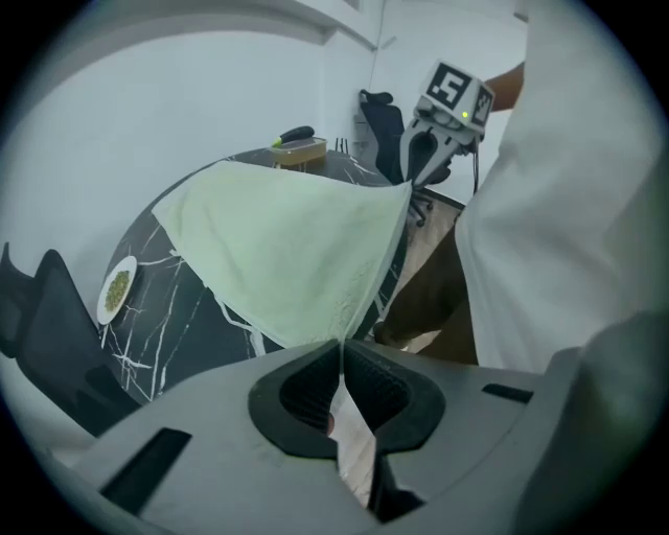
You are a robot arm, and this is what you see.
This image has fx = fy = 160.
Q: Give a pixel on any cloth, and its distance along the optical axis in mm. Don't guess: give "null" if it isn't shown.
A: (289,246), 210 millimetres
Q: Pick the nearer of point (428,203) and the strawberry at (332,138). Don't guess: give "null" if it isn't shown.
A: null
